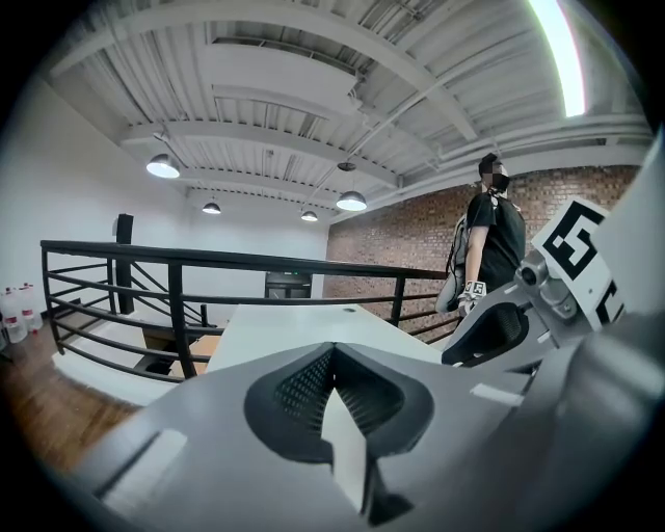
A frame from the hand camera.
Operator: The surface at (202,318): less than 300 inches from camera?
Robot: Yes
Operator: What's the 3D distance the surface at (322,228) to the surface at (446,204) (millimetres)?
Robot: 5015 millimetres
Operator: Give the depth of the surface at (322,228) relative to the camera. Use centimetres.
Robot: 662.5 centimetres
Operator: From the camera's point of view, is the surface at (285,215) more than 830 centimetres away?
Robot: No
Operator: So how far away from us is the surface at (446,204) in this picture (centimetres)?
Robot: 222.7 centimetres
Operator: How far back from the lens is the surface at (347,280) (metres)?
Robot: 5.175 metres
